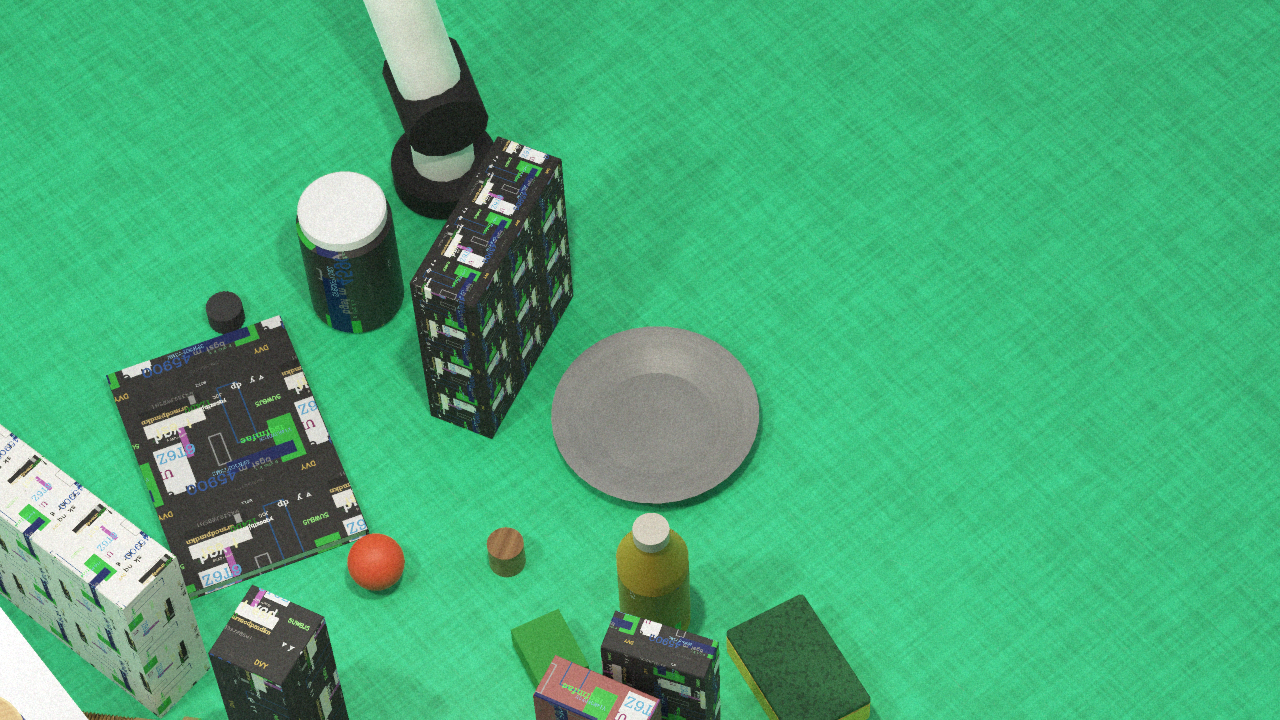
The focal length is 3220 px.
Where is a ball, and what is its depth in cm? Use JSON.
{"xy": [376, 562], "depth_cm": 272.0}
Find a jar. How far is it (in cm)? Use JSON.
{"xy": [350, 252], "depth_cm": 279.4}
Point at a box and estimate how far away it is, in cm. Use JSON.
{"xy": [493, 287], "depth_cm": 268.6}
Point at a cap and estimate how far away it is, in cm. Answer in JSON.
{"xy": [225, 312], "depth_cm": 289.1}
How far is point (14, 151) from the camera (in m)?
3.022
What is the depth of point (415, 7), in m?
2.732
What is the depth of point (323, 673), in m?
2.573
